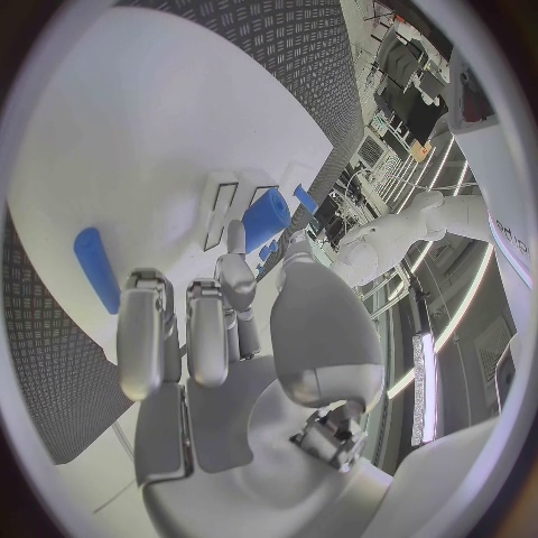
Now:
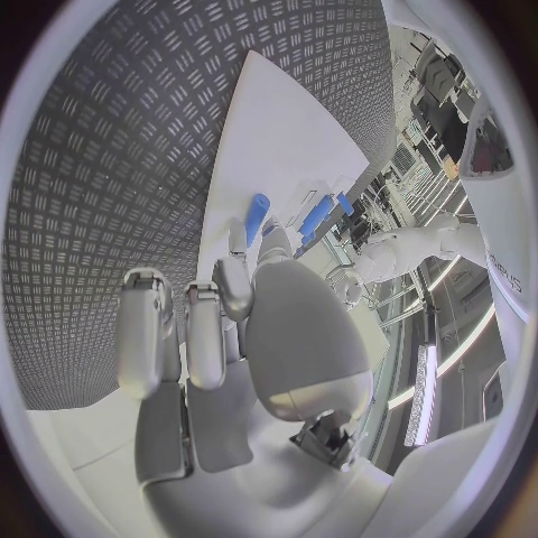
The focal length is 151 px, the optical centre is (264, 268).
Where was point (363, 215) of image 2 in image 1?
[337, 213]
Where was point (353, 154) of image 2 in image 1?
[305, 129]
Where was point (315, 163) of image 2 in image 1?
[229, 140]
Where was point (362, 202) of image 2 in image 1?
[334, 199]
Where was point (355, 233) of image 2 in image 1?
[331, 232]
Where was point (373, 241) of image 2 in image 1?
[349, 239]
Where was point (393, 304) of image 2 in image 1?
[378, 294]
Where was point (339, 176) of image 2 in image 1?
[289, 163]
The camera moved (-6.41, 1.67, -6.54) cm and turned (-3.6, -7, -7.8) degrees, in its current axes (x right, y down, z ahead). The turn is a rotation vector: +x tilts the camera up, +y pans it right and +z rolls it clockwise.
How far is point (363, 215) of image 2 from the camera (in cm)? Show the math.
In image 1: (337, 213)
Lens distortion: too large to triangulate
Depth by eye ≈ 152.7 cm
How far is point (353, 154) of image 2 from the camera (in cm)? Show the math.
In image 1: (305, 129)
Lens distortion: too large to triangulate
Depth by eye ≈ 20.3 cm
